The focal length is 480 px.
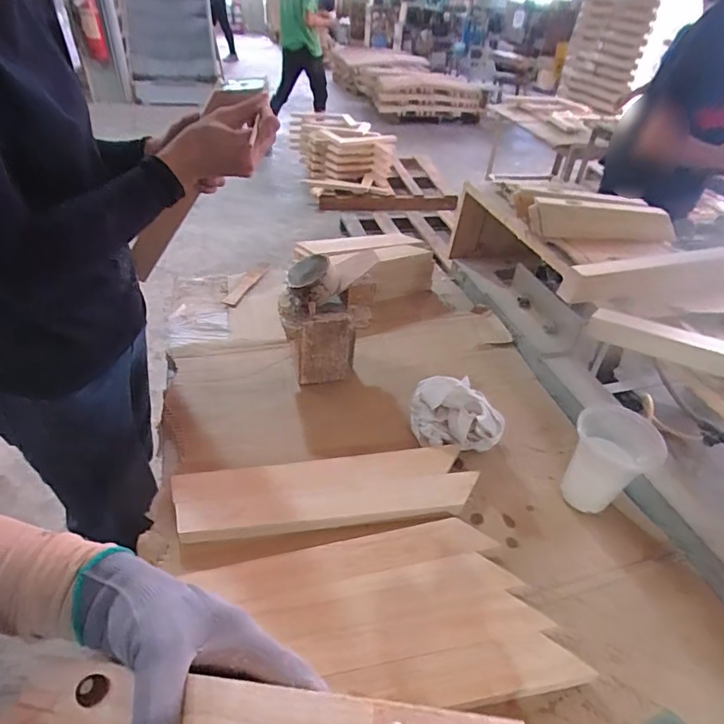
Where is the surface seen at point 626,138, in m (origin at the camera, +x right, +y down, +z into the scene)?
(0.940, -0.793, 1.695)

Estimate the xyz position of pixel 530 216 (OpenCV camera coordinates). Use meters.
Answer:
(0.330, -0.285, 0.936)

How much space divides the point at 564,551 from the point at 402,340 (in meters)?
0.520

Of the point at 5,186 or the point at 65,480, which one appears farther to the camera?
the point at 65,480

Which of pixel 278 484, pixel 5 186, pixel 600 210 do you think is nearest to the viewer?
pixel 5 186

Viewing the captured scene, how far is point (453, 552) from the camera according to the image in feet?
2.095

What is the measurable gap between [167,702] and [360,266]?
69.5 cm

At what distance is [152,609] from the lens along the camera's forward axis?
0.893 feet

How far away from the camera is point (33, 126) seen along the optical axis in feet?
1.890

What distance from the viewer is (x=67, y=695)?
0.950 feet

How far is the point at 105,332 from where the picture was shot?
2.298 feet

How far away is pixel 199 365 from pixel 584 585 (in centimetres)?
74.1

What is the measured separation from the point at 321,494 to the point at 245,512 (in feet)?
0.357

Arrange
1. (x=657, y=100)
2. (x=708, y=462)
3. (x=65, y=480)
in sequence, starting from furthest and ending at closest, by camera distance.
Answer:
(x=708, y=462) → (x=657, y=100) → (x=65, y=480)

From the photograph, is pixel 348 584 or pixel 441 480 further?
pixel 441 480

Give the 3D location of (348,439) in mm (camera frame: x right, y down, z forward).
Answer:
(-23, 130, 801)

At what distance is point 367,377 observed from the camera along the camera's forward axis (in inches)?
37.59

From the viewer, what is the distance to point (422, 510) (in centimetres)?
69.4

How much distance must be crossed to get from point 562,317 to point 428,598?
0.691 meters

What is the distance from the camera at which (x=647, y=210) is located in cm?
94.0

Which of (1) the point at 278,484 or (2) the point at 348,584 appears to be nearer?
(2) the point at 348,584

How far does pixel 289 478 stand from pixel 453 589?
0.882 feet

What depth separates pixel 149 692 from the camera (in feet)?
0.777
